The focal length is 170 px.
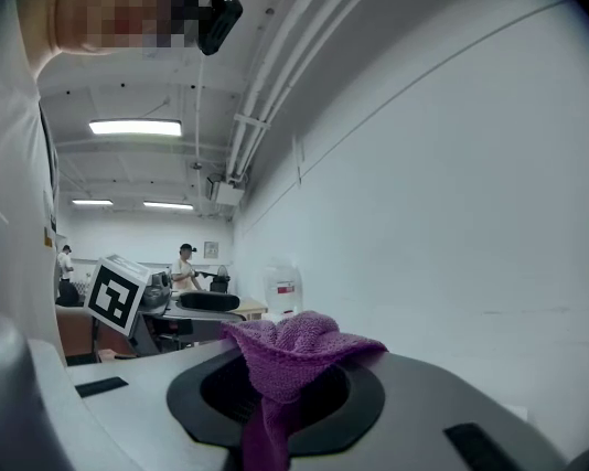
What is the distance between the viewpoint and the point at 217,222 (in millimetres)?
4633

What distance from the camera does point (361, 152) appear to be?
3.131 ft

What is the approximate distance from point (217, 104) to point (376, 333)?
9.846 ft

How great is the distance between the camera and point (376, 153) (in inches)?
33.65

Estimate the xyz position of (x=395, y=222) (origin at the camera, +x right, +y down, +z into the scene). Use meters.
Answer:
(0.485, -0.068, 0.742)

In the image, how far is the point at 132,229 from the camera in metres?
3.374

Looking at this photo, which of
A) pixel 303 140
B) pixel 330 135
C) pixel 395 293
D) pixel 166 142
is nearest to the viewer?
pixel 395 293

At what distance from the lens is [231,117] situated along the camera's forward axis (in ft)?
7.060

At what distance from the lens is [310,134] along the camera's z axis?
1.466 metres

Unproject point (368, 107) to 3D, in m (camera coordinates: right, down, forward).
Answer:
(0.476, -0.820, 0.888)

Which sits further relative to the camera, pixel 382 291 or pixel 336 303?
pixel 336 303

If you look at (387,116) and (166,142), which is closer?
(387,116)

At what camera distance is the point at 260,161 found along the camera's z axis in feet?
8.973

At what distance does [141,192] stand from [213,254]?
2.470 meters

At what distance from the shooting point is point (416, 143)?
64.7 cm

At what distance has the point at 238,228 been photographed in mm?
3963

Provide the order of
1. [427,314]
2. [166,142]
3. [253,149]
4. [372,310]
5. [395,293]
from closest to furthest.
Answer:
[427,314]
[395,293]
[372,310]
[253,149]
[166,142]

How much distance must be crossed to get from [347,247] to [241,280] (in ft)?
10.240

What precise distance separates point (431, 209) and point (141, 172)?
4.389 m

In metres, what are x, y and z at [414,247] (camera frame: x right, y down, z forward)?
(0.526, 0.047, 0.649)

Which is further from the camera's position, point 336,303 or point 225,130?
point 225,130

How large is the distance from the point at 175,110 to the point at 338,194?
2603 millimetres

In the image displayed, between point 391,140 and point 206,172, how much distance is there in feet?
10.459
